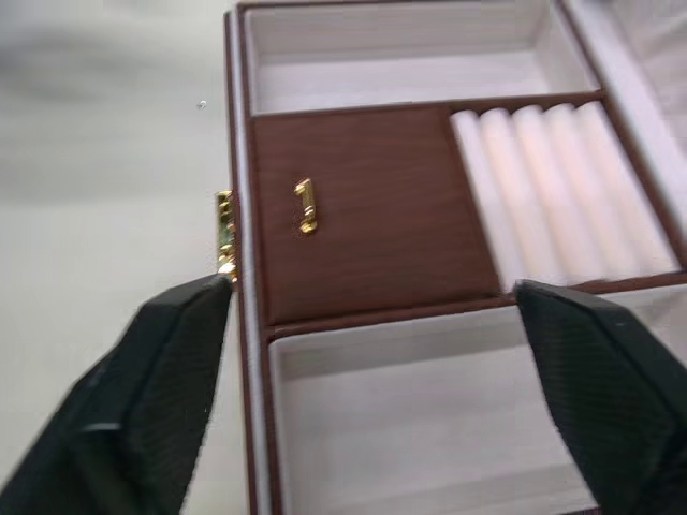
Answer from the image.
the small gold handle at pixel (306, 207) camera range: 13.9cm.
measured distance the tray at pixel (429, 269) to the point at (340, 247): 2.9cm.
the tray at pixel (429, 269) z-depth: 13.2cm.
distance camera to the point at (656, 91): 17.3cm.
